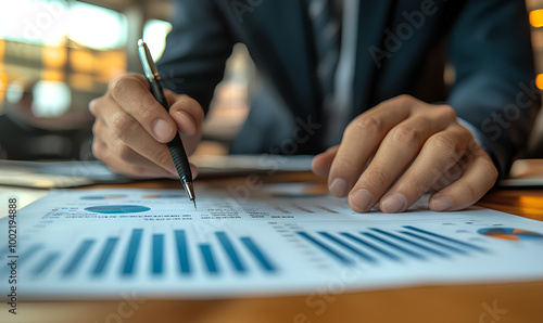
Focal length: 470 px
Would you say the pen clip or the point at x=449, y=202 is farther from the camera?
the pen clip
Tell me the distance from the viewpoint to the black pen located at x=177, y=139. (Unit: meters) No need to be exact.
0.35 m
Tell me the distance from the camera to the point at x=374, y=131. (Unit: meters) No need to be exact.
0.37 m
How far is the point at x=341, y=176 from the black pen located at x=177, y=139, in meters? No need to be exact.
0.13 m
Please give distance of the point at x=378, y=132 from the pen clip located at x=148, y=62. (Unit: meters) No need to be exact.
0.20 m
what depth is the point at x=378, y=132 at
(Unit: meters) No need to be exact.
0.37 m
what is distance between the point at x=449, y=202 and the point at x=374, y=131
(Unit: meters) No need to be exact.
0.08 m
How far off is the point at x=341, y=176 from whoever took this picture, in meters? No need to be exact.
0.36 m
